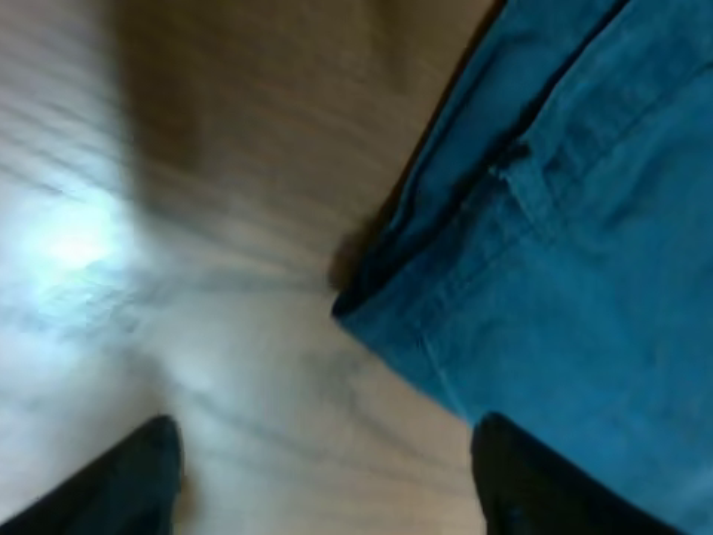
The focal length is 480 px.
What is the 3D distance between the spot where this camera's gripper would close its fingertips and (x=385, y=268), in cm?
8.6

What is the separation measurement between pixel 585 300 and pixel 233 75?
6.56 inches

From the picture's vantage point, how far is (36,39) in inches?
4.52

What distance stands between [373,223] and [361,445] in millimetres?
101

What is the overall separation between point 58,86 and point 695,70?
212 mm

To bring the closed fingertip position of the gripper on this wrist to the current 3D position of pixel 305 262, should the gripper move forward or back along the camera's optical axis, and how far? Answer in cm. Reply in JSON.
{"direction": "forward", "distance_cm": 7.0}

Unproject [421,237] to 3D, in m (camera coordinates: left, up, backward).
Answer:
(-0.022, 0.011, -0.172)

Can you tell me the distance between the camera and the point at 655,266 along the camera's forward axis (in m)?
0.22

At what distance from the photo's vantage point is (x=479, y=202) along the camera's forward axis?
17.0cm

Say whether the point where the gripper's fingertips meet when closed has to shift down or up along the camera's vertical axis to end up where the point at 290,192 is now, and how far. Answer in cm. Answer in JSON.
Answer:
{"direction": "up", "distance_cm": 5.8}

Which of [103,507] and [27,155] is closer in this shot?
[103,507]

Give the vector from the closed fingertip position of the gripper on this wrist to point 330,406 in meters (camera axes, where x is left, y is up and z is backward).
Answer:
(0.004, -0.022, -0.100)

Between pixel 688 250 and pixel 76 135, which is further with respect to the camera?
pixel 688 250

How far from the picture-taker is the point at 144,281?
14.8cm

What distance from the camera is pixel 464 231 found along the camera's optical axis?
0.572 feet

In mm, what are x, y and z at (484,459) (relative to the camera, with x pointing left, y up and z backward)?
(-24, -36, -91)

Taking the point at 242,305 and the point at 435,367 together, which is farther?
the point at 435,367

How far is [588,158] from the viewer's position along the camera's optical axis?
0.592 feet

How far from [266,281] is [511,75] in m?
0.11

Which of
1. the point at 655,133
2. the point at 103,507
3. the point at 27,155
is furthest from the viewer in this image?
the point at 655,133

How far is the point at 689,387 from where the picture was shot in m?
0.27

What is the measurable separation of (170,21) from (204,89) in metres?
0.02

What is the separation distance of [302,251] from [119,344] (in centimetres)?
6.8

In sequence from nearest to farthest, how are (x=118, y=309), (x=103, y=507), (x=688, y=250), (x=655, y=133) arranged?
(x=103, y=507) → (x=118, y=309) → (x=655, y=133) → (x=688, y=250)

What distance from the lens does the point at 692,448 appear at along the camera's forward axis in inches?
11.55

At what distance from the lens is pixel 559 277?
0.20m

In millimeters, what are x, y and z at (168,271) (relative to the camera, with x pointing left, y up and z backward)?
(60, -1, -150)
